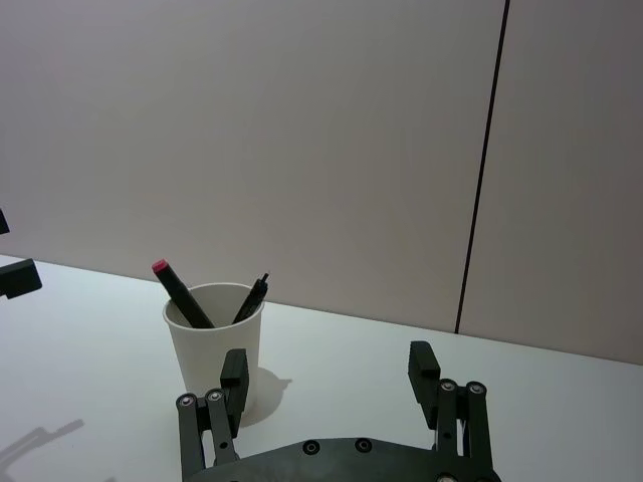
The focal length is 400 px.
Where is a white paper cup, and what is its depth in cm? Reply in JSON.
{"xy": [202, 348], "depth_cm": 32.5}
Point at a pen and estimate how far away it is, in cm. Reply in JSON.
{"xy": [177, 290], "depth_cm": 35.2}
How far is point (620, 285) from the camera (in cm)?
43.3
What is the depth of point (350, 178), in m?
0.489
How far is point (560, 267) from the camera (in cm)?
44.7
